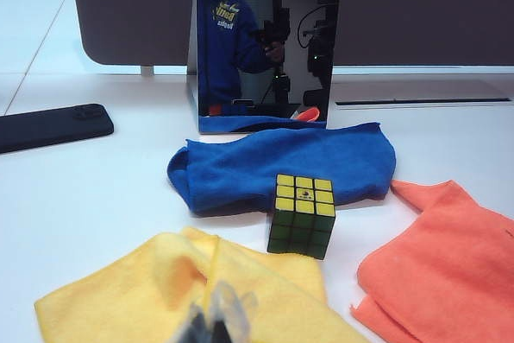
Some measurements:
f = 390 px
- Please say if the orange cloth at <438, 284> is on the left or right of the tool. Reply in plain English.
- Compared with the jaws, the orange cloth at <438, 284> is off to the right.
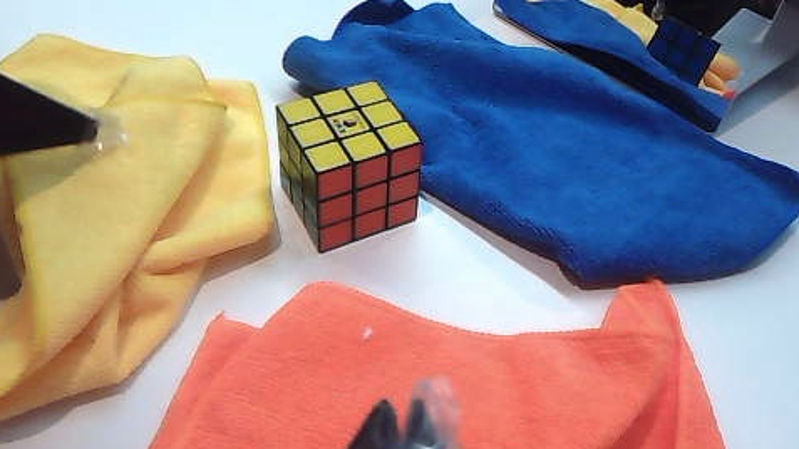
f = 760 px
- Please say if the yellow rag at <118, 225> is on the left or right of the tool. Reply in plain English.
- Compared with the jaws, the yellow rag at <118, 225> is off to the left.
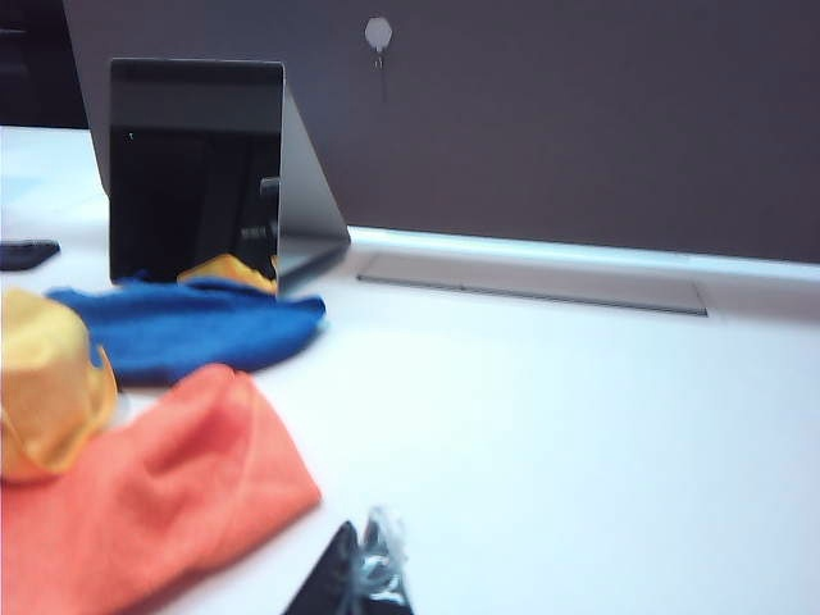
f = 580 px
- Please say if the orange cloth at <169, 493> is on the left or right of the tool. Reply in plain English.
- Compared with the jaws, the orange cloth at <169, 493> is off to the left.
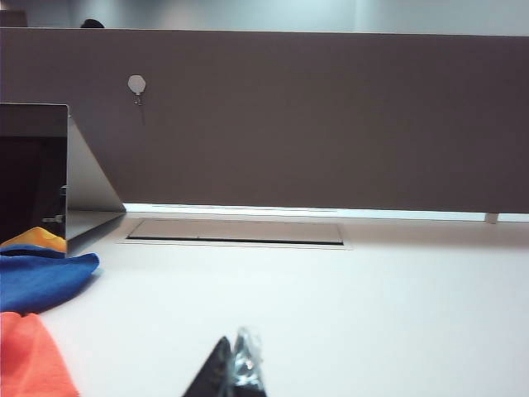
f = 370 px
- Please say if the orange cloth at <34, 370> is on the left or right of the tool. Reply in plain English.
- Compared with the jaws, the orange cloth at <34, 370> is off to the left.
